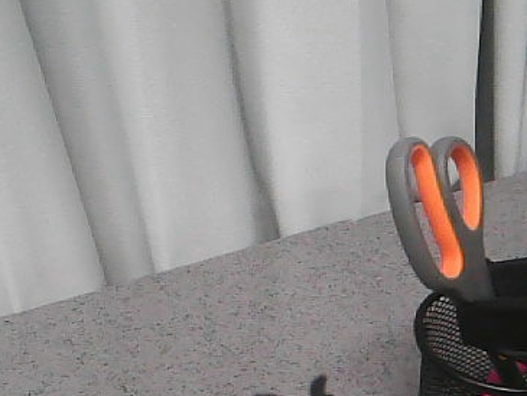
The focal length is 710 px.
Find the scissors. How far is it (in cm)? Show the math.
Pixel: (417, 166)
Edges: (430, 147), (445, 294)
Size in the image = sqrt((445 - 430)**2 + (294 - 147)**2) = 148 px
Actual size ~ 6.5 cm
Distance from the camera = focal length * actual size / size in the image = 710 * 6.5 / 148 = 31.2 cm
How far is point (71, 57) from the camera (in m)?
0.49
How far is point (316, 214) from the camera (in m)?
0.63
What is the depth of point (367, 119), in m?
0.60
